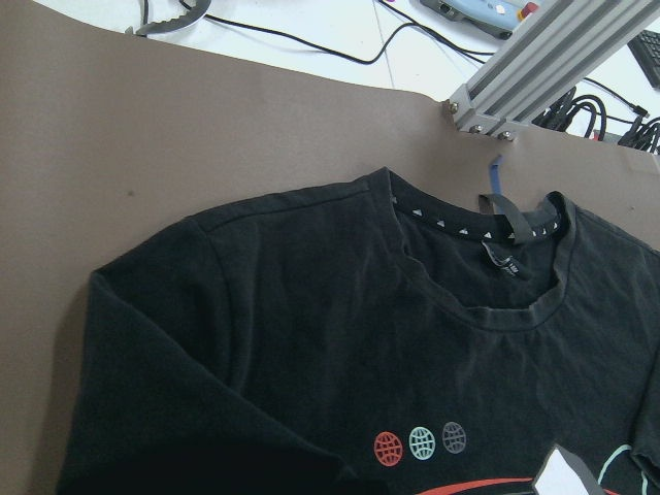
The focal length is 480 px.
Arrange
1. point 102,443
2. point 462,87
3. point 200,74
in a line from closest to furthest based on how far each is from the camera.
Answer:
point 102,443
point 200,74
point 462,87

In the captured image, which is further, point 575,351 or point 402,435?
point 575,351

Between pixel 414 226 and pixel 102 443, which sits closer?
pixel 102 443

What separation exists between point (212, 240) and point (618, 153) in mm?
453

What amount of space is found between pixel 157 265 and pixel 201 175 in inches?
2.62

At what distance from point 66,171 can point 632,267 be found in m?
0.444

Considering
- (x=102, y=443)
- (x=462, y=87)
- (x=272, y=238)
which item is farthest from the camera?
(x=462, y=87)

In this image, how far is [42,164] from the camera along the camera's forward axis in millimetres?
249

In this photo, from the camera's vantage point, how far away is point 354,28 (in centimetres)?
57.6

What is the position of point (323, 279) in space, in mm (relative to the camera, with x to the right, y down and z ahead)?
(-4, 18, 287)

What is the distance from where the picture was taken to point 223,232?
26.8 cm

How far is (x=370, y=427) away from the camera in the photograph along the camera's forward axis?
10.35 inches

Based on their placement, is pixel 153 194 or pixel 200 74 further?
pixel 200 74

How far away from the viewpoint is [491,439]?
0.966 ft

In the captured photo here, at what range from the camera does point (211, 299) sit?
0.818 ft

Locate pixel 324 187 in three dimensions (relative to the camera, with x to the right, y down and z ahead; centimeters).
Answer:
(-0.4, -4.2, 31.6)

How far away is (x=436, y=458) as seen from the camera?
0.898ft

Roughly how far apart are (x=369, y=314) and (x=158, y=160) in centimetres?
15.4

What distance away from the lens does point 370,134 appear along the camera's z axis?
0.360m

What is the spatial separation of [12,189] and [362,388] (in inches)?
8.23

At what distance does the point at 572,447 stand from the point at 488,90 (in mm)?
262

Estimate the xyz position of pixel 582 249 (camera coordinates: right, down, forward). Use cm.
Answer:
(21.2, -0.1, 40.3)

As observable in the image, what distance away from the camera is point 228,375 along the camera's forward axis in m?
0.237
